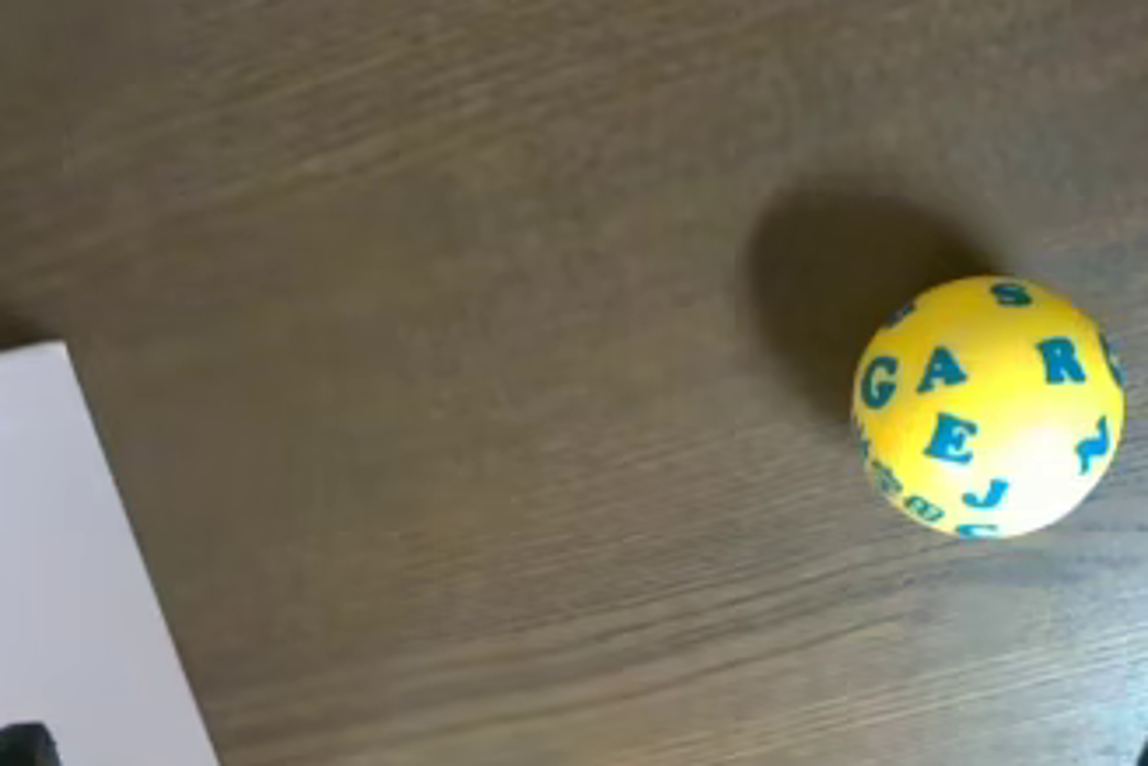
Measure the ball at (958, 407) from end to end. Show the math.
Physical span ≈ 6.2 cm
Opposite edges: (855, 407), (1121, 407)
Apparent span = 1121 - 855 = 266 px
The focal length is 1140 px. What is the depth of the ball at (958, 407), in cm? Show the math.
Distance from the camera = focal length × physical span / apparent span = 1140 × 6.2 / 266 = 26.6 cm
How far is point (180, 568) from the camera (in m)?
0.349
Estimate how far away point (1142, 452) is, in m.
0.323
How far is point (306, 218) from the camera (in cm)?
33.0
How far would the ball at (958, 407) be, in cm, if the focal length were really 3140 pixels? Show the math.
Distance from the camera = focal length × physical span / apparent span = 3140 × 6.2 / 266 = 73.2 cm
